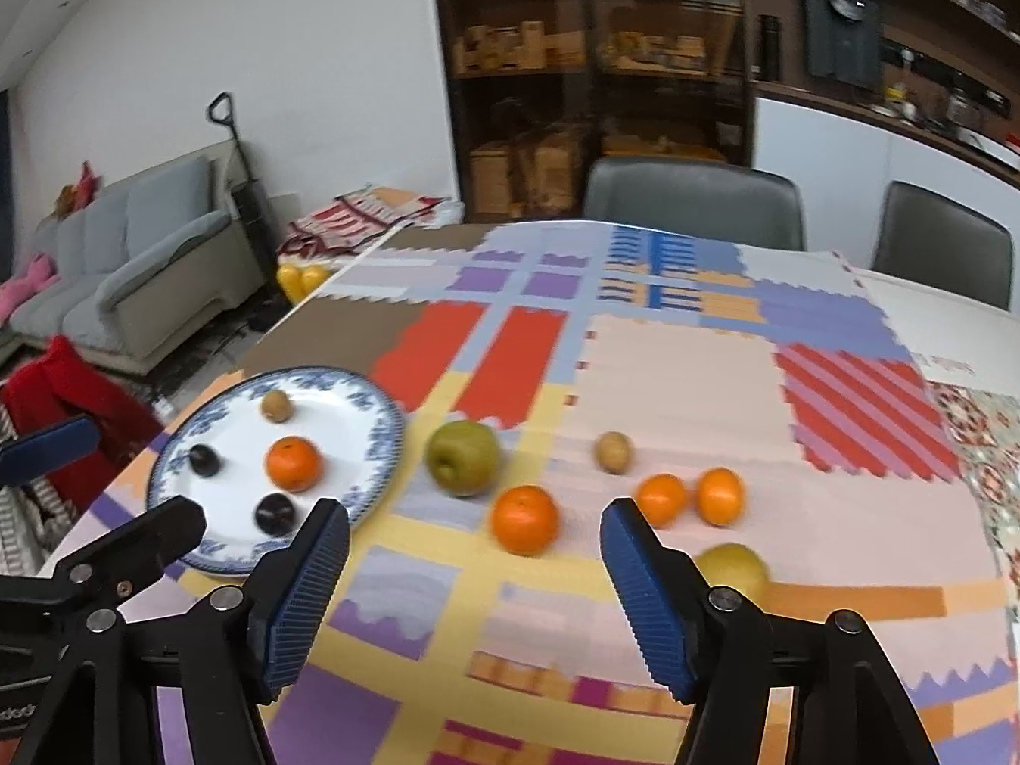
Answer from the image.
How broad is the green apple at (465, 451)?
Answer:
roughly 0.048 metres
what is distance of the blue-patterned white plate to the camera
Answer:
Close to 0.353 metres.
